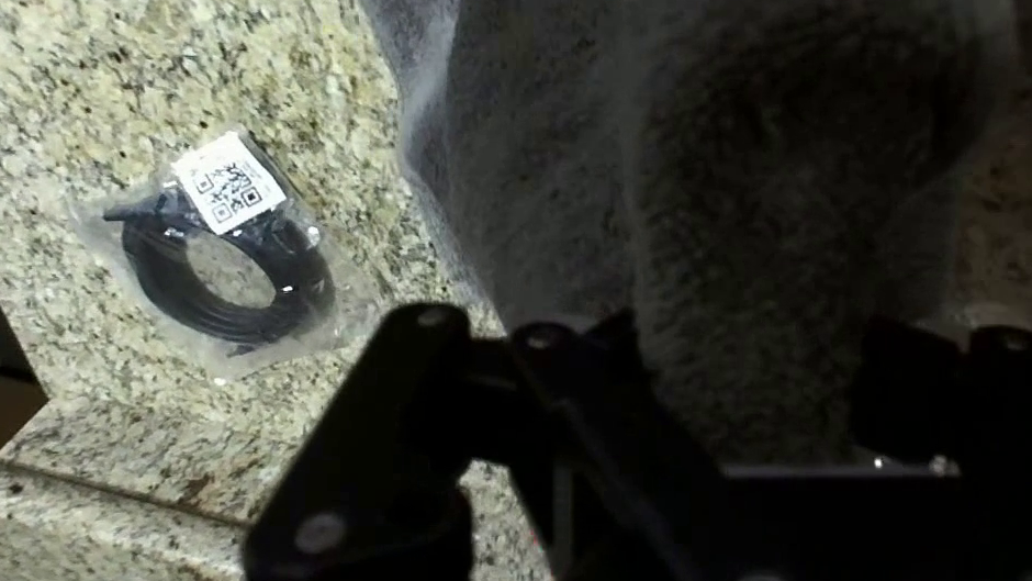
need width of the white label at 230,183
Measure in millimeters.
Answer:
The real-world width of the white label at 230,183 is close to 46 millimeters.
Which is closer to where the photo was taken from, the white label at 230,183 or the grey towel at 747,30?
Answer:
Of the white label at 230,183 and the grey towel at 747,30, the camera is closer to the grey towel.
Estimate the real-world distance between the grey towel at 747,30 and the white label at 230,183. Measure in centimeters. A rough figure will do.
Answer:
In the real scene, the grey towel at 747,30 and the white label at 230,183 are separated by 44 centimeters, point to point.
